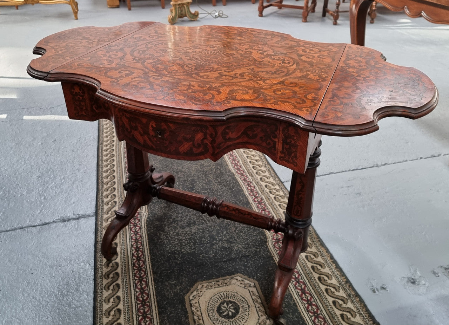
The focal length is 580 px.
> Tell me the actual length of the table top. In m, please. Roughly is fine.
Roughly 1.1 metres.
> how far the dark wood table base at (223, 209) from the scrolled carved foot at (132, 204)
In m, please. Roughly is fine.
Roughly 0.3 metres.
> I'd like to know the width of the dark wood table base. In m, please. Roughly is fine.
Roughly 0.6 metres.
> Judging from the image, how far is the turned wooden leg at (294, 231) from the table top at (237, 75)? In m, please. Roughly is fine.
Roughly 0.5 metres.
